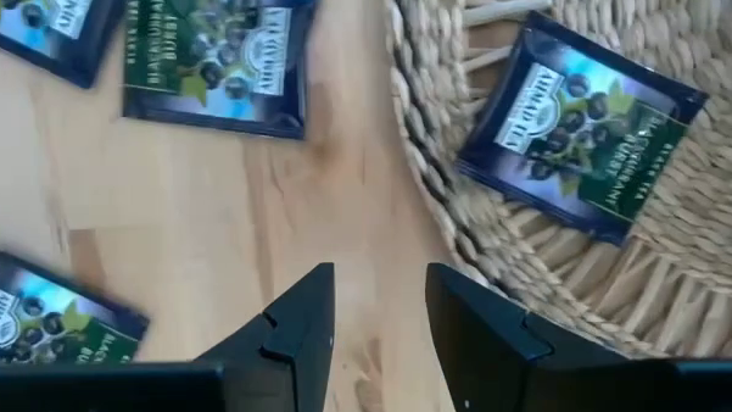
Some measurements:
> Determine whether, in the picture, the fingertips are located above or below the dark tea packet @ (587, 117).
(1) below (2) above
1
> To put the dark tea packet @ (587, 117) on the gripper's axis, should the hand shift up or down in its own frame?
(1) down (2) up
2
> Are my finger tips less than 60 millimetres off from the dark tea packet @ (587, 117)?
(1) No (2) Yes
1
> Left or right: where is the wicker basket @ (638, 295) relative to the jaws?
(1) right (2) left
1
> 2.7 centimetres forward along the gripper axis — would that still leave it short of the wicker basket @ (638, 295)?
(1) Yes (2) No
1
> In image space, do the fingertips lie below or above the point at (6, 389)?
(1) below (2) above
2
